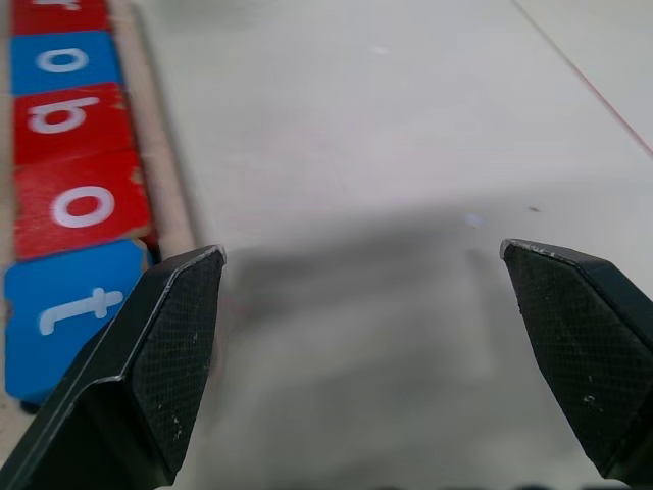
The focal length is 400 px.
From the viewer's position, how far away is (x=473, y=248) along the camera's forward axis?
0.416ft

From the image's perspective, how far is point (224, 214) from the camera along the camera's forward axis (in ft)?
0.40

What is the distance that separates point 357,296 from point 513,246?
4.3 centimetres

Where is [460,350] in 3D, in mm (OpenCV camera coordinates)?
(37, 29, 108)

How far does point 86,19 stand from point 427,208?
141 mm

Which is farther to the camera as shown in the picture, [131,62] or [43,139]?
[131,62]

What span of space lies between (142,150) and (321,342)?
81 mm

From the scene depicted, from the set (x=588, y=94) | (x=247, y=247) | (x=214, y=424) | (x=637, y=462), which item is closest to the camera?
(x=637, y=462)

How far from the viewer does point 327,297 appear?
113 millimetres

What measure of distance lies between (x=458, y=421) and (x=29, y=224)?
11.5cm

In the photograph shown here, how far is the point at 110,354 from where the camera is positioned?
0.06 meters

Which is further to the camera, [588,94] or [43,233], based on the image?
[588,94]

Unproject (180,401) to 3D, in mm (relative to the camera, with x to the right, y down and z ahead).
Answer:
(-25, 28, 70)

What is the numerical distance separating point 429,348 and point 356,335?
2.0cm

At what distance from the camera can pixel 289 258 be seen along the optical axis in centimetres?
11.8

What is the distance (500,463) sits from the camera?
0.09m

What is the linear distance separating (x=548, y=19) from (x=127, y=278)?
0.766 feet

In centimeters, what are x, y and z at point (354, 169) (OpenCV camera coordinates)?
(1.2, -2.6, 14.0)

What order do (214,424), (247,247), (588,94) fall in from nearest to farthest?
(214,424), (247,247), (588,94)

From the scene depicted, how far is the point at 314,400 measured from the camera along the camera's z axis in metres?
0.10

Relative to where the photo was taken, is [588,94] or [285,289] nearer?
[285,289]

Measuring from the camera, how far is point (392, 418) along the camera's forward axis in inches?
3.85

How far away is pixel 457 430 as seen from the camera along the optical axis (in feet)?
0.32
